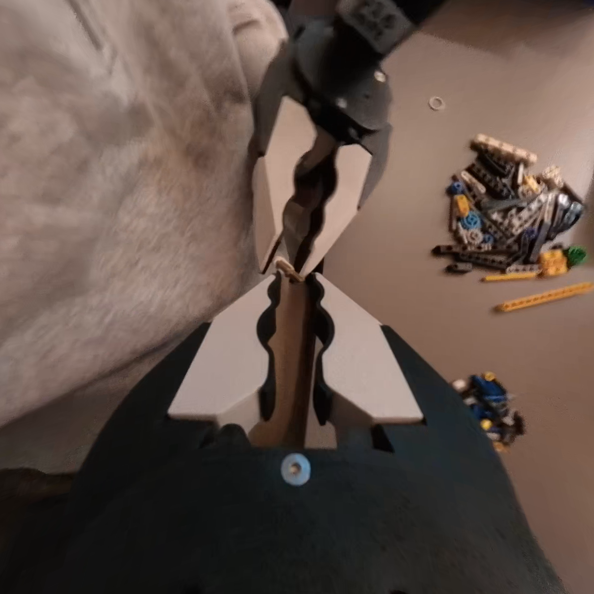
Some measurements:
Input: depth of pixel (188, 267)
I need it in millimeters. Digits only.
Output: 169
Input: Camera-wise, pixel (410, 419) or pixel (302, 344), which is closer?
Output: pixel (410, 419)
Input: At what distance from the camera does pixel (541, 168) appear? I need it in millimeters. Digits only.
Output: 283
